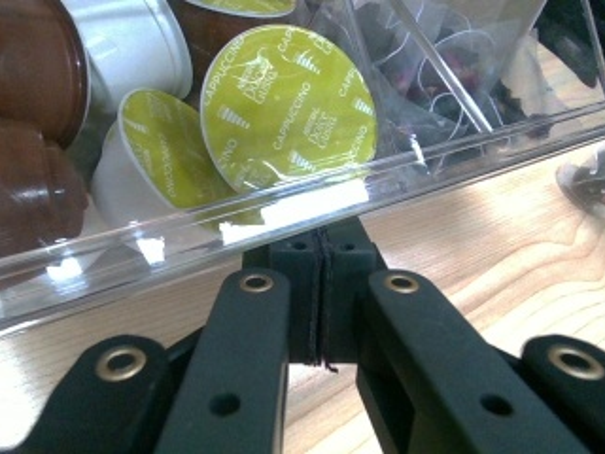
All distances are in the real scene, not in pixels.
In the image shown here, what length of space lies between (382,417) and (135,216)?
0.08 meters

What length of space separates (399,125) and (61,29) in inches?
5.14

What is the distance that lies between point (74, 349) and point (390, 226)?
6.30 inches

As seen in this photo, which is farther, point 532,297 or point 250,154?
point 532,297

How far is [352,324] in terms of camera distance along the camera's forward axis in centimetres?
8.8

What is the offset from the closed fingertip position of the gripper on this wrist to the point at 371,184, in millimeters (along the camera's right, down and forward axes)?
(17, -15, 13)

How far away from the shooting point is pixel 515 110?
202 mm

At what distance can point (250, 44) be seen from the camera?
0.357 ft

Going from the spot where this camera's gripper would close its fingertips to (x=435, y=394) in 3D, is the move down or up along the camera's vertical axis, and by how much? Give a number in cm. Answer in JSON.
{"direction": "down", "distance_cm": 2.0}

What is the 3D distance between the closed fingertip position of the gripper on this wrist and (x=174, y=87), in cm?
7.2

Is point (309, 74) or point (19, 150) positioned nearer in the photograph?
point (19, 150)

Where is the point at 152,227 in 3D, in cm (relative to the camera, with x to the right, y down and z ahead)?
(-3.8, 0.0, 10.1)

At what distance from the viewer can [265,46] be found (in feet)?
0.36

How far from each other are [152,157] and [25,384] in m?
0.10

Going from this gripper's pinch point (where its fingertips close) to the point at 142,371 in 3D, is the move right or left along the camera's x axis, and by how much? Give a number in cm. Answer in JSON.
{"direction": "left", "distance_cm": 2.6}

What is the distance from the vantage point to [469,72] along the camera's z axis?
198mm

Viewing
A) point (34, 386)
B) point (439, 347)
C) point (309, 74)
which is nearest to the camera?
point (439, 347)

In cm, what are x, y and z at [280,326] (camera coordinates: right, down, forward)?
(-0.4, 1.6, 6.6)

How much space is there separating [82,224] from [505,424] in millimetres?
98

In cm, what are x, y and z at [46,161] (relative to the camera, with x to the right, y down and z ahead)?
(-6.1, -1.6, 9.4)

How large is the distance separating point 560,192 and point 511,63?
4.85 inches

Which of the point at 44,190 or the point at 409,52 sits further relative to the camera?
the point at 409,52

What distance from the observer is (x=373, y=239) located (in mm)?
217

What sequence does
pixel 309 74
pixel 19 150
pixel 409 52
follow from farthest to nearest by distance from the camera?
pixel 409 52
pixel 309 74
pixel 19 150

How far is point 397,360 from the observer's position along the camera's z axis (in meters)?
0.07

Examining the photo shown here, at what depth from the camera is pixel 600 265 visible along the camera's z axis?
0.26 metres

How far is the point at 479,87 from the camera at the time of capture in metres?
0.20
